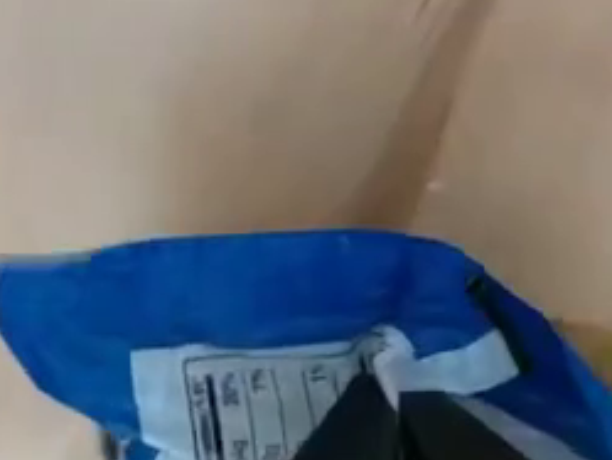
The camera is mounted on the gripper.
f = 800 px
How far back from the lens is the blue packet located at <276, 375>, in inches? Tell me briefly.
Measured from the camera, the blue packet located at <276, 375> is 5.1 inches away.
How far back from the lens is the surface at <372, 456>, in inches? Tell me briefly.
Measured from the camera, the surface at <372, 456> is 3.1 inches away.
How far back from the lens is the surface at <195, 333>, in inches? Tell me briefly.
Measured from the camera, the surface at <195, 333> is 5.1 inches away.
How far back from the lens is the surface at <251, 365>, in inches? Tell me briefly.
Measured from the camera, the surface at <251, 365> is 5.1 inches away.
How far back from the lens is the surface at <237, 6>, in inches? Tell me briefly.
Measured from the camera, the surface at <237, 6> is 5.2 inches away.
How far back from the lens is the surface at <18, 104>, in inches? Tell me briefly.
Measured from the camera, the surface at <18, 104> is 5.5 inches away.
